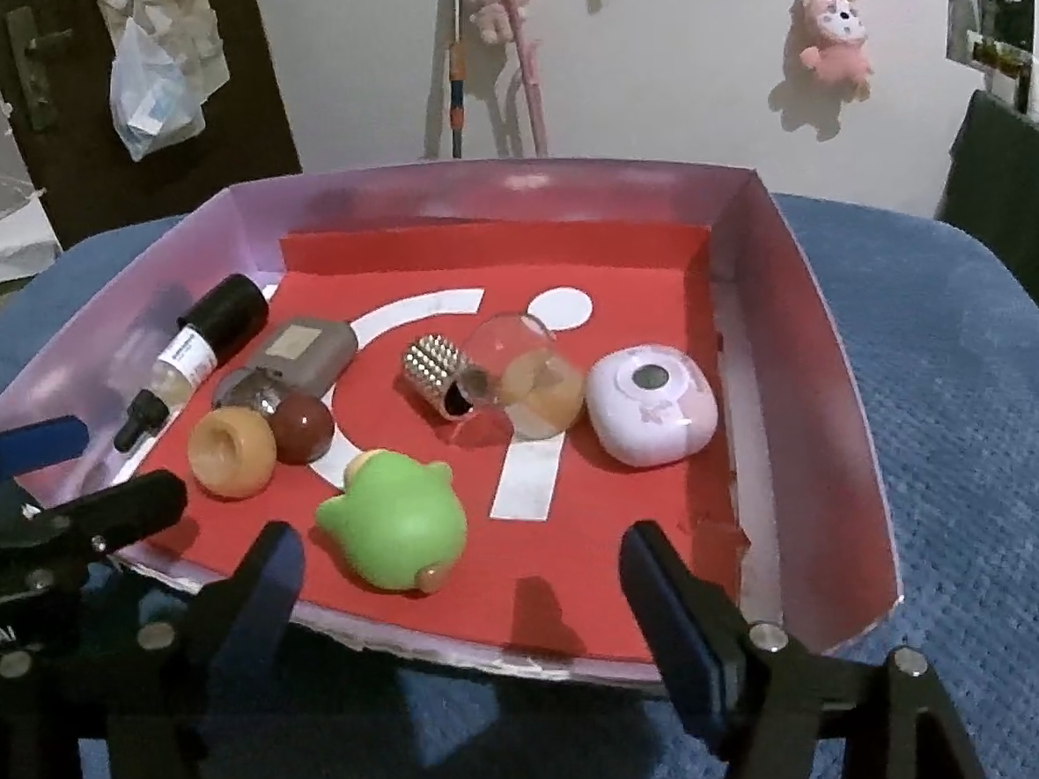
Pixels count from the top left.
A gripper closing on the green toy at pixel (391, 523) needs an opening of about 4cm.
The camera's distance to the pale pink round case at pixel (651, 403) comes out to 17cm.
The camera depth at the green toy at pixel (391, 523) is 15cm.
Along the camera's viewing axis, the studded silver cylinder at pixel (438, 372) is 21cm out.
